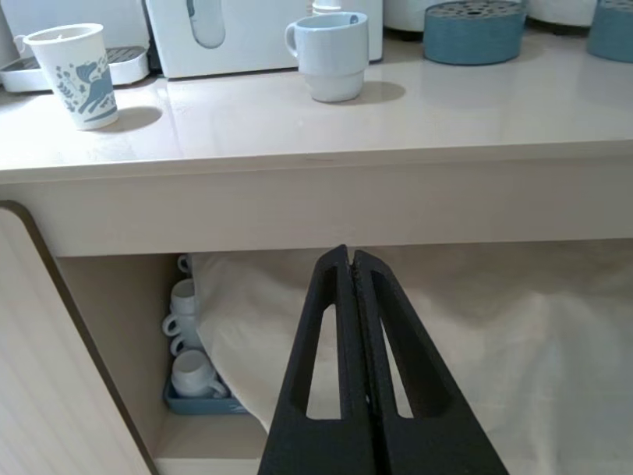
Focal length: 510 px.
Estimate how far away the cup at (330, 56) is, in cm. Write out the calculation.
Actual span ≈ 7.2 cm
Edges: (297, 58), (368, 55)
Span in the image = √((368 − 297)² + (58 − 55)²) = 71 px
Depth = focal length × actual span / span in the image = 510 × 7.2 / 71 = 51.7 cm
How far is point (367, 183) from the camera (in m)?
0.461
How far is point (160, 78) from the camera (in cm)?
66.2
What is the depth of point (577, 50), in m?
0.616
